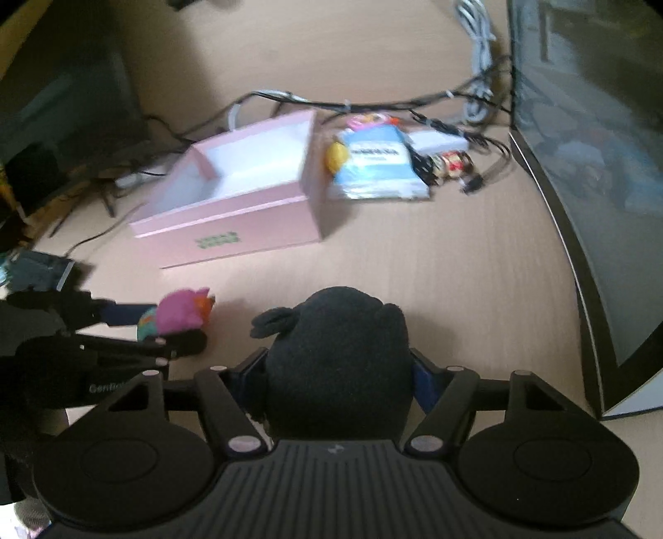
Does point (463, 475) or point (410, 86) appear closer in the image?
point (463, 475)

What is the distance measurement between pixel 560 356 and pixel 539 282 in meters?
0.064

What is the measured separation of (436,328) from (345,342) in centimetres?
11.4

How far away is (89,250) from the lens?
0.410 metres

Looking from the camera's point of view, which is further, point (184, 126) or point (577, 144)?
point (184, 126)

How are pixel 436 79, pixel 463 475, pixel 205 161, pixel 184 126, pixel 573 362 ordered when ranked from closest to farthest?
pixel 463 475 → pixel 573 362 → pixel 436 79 → pixel 205 161 → pixel 184 126

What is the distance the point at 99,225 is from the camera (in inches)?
18.37

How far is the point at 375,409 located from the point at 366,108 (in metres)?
0.407

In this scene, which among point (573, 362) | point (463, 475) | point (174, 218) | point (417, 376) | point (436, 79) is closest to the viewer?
point (463, 475)

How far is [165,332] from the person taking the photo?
0.186m

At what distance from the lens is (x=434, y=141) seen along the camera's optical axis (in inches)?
13.41

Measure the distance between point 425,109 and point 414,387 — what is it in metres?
0.411

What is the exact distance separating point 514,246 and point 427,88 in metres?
0.287

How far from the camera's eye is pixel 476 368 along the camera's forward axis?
0.583ft

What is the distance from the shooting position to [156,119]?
0.485 meters

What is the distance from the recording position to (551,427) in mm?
53

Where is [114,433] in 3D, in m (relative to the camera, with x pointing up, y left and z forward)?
(-0.033, 0.049, 0.049)

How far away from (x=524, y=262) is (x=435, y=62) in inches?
12.41

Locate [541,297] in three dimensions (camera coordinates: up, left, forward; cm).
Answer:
(-1.1, -15.3, 19.7)

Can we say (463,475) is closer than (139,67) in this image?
Yes

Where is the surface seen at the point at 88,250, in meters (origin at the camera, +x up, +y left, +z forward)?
(0.056, 0.437, 0.411)

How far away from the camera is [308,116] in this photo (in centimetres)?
35.7

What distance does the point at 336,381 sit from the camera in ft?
0.337
